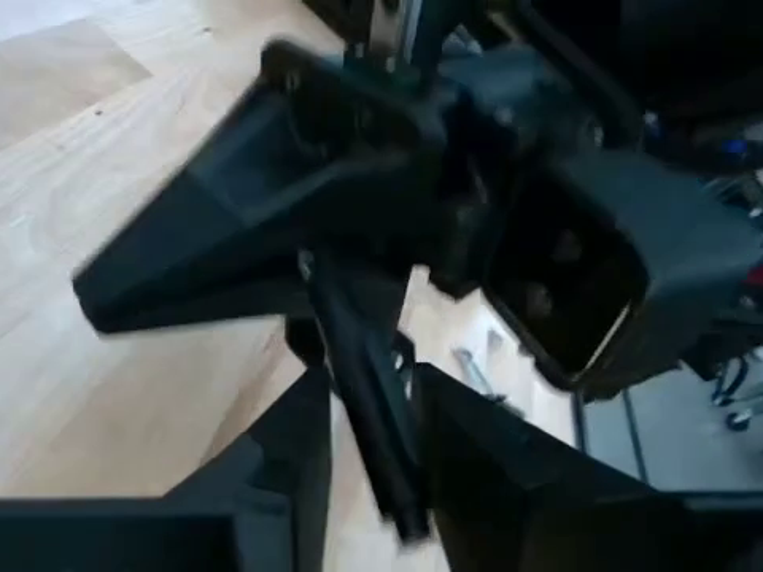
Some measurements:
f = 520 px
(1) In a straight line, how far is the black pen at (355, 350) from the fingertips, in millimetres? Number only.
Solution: 14
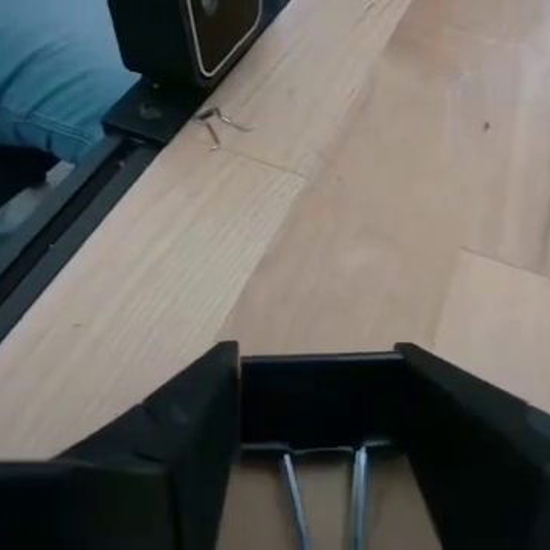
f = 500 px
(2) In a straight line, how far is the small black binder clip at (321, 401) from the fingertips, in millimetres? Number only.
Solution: 12
